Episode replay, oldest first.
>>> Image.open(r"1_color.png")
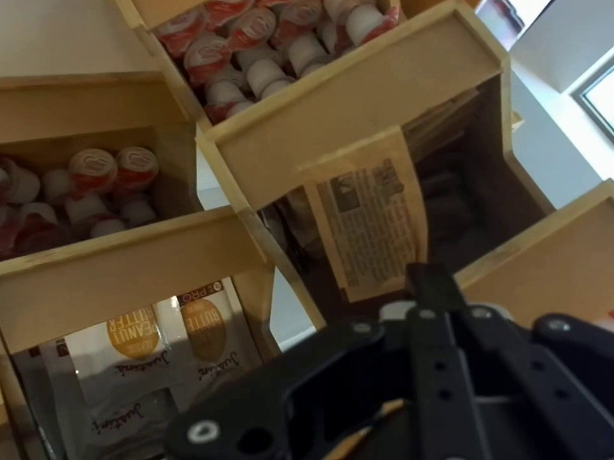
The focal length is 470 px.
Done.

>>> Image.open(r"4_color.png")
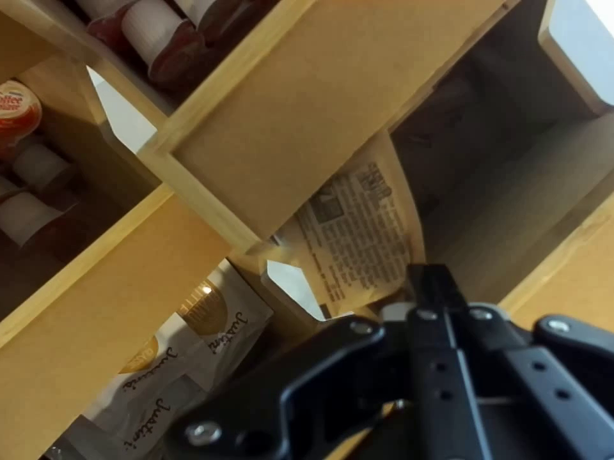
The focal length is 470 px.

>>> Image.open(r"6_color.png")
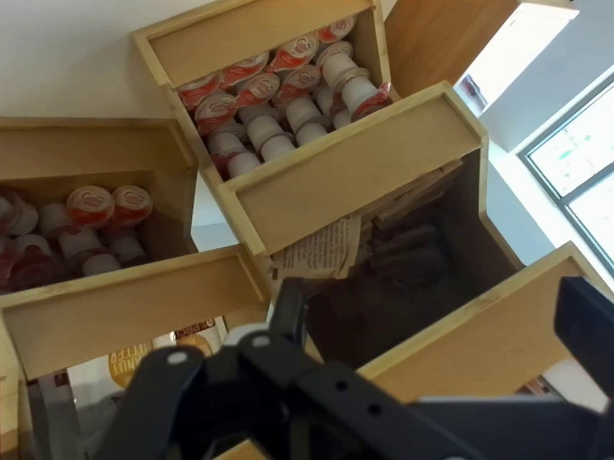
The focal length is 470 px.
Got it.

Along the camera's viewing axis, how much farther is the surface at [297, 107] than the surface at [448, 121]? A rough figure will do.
The distance from the camera to the surface at [297, 107] minus the distance to the surface at [448, 121] comes out to 0.11 m.
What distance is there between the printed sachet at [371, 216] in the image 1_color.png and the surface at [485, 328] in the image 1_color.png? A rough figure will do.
A string stretched from the printed sachet at [371, 216] in the image 1_color.png to the surface at [485, 328] in the image 1_color.png would measure 0.07 m.
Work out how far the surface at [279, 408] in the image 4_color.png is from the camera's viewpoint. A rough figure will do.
The scene depth at the surface at [279, 408] in the image 4_color.png is 0.09 m.
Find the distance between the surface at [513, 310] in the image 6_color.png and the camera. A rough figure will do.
The picture puts the surface at [513, 310] in the image 6_color.png at a depth of 0.25 m.
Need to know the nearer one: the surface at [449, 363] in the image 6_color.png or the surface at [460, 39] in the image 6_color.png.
Between the surface at [449, 363] in the image 6_color.png and the surface at [460, 39] in the image 6_color.png, the one more in the foreground is the surface at [449, 363] in the image 6_color.png.
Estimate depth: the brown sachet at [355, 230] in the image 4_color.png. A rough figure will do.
The brown sachet at [355, 230] in the image 4_color.png is at a depth of 0.18 m.
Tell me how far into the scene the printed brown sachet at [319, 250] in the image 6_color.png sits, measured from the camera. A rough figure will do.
The printed brown sachet at [319, 250] in the image 6_color.png appears at a camera distance of 0.27 m.
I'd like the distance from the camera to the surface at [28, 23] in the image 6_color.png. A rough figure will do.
The estimated depth of the surface at [28, 23] in the image 6_color.png from the camera is 0.29 m.
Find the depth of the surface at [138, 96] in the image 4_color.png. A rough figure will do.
The surface at [138, 96] in the image 4_color.png sits 0.22 m from the camera.
